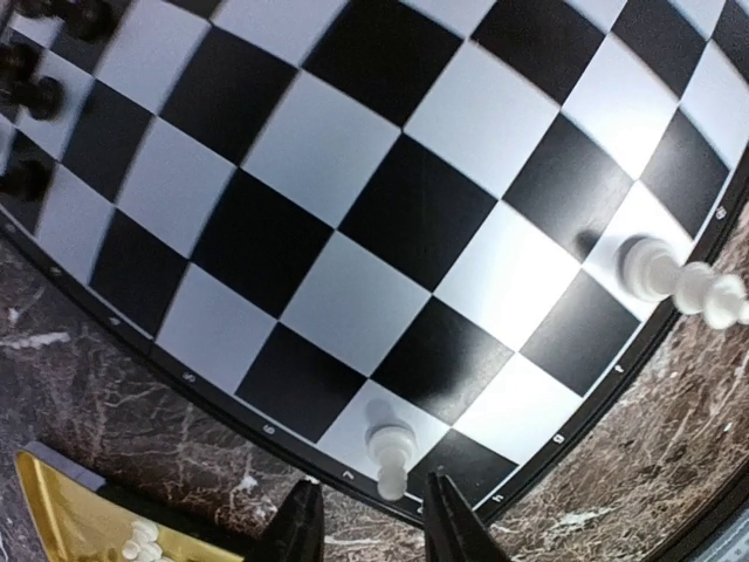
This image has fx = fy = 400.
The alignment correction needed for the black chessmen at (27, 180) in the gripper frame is 124 mm to the left and 77 mm up.
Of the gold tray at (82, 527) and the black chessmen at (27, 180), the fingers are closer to the black chessmen.
